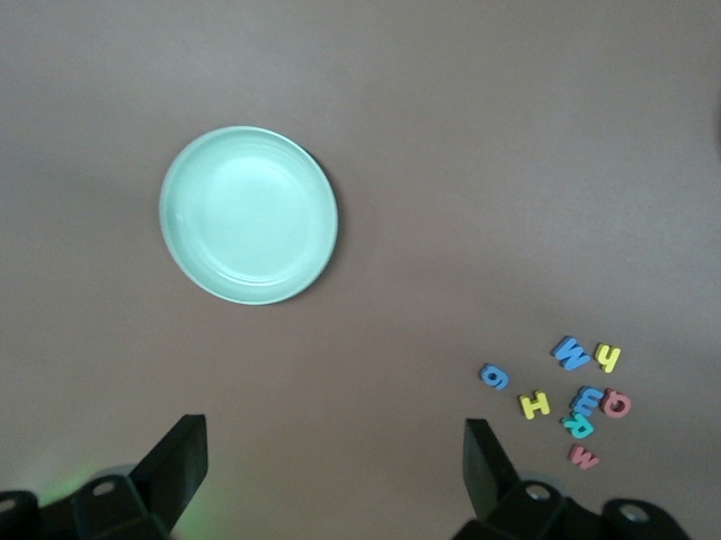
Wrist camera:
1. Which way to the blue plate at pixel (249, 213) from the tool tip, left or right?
Left
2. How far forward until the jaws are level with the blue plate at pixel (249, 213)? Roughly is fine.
35 cm
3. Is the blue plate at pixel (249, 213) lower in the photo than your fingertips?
No
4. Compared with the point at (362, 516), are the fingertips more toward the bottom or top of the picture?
Top
